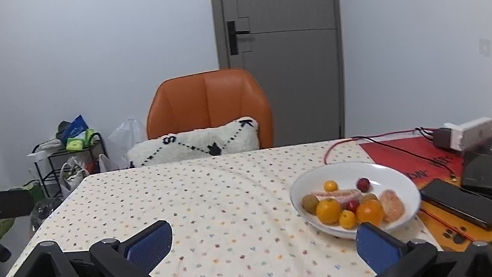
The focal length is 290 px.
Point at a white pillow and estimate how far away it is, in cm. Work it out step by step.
Location: (238, 135)
Endpoints: (128, 151), (257, 132)
Size in the image = √((257 - 128)² + (151 - 132)²) = 130 px
Physical size ≈ 47.6 cm
Depth = focal length × physical size / size in the image = 290 × 47.6 / 130 = 106.2 cm
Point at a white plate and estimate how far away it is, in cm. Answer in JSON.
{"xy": [381, 177], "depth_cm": 47.9}
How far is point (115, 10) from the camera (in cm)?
168.1
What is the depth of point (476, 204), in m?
0.386
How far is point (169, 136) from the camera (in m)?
0.984
